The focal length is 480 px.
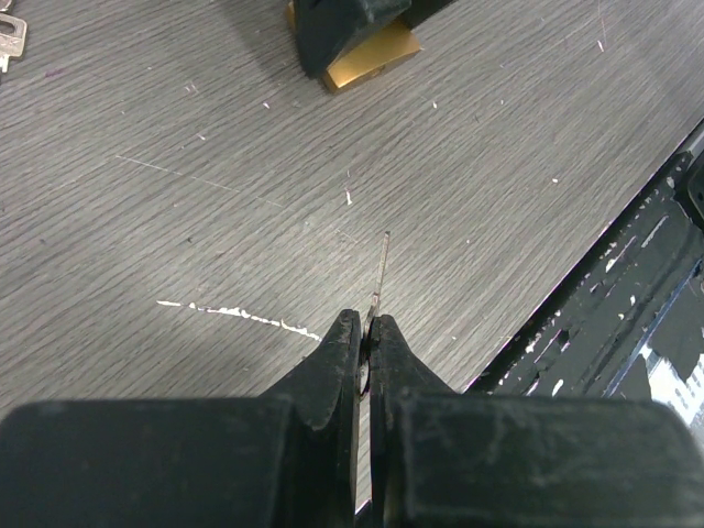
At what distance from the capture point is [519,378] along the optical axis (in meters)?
0.26

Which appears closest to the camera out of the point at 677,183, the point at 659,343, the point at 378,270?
the point at 378,270

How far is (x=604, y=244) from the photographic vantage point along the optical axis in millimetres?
303

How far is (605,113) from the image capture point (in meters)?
0.32

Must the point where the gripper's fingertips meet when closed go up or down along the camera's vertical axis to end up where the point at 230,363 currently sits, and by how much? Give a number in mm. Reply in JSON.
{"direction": "down", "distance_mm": 23}

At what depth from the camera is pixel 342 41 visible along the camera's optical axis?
19.6 cm

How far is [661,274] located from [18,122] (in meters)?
0.37

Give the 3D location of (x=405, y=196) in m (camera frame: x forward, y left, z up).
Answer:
(0.246, -0.028, 0.035)

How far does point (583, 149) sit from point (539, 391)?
160mm

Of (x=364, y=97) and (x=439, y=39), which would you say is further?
(x=439, y=39)

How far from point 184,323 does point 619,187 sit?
28.7cm

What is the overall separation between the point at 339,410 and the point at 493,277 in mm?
206

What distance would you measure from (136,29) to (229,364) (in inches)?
5.85

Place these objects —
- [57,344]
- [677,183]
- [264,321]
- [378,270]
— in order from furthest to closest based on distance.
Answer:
[677,183] → [378,270] → [264,321] → [57,344]

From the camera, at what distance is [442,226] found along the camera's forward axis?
25.3 cm

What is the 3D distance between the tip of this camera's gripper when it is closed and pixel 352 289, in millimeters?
78

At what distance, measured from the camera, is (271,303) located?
21.1cm

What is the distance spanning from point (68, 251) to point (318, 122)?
122 mm

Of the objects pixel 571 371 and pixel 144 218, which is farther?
pixel 571 371

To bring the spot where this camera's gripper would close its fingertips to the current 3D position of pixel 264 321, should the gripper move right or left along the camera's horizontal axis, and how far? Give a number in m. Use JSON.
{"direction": "left", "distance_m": 0.041}

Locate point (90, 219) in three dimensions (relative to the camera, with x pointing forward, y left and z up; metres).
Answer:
(0.189, 0.102, 0.017)

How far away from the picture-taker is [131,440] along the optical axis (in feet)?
0.11

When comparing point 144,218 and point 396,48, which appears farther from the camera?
point 396,48

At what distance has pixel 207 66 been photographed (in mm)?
216

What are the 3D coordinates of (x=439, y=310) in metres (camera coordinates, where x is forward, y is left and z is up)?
(0.244, -0.046, -0.024)

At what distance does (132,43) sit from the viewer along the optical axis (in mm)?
205

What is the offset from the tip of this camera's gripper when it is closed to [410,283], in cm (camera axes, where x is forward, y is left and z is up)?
(9.1, -2.7, 0.9)
